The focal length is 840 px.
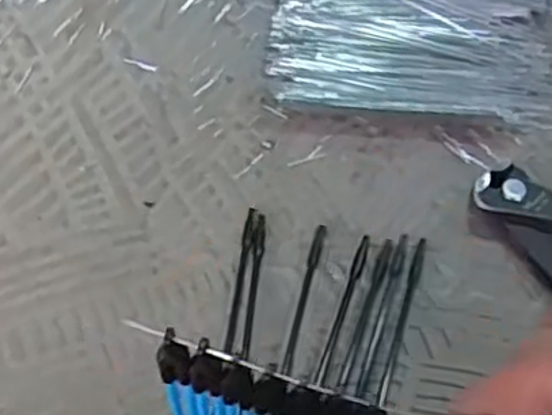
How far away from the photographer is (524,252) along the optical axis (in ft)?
1.150

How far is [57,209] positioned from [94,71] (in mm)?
77

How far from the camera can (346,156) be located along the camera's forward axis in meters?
0.379

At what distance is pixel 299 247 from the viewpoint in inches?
13.96

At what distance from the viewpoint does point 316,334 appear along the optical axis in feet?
1.090

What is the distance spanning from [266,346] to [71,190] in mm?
115

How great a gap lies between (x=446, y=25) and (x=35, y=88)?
19.8 centimetres

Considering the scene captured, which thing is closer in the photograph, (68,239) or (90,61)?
(68,239)

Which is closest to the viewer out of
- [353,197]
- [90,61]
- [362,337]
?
[362,337]

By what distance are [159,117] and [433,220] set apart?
134 mm

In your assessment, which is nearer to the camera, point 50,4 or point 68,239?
point 68,239

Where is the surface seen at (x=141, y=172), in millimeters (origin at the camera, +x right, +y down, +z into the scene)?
(-60, -15, 377)

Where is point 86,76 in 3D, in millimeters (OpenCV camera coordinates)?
(-90, -62, 403)

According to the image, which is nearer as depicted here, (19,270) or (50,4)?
(19,270)

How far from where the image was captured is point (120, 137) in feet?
1.266

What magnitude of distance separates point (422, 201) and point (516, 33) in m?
0.098

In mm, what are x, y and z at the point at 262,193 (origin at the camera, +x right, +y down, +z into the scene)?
(-6, -6, 370)

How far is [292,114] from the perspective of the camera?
39.3cm

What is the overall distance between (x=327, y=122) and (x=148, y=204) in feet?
0.298

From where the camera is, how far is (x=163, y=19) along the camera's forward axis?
42.1cm

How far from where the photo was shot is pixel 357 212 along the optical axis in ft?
1.191

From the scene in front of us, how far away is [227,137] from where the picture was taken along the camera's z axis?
0.385 m

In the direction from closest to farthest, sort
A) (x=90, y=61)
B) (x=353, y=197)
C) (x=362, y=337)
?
1. (x=362, y=337)
2. (x=353, y=197)
3. (x=90, y=61)
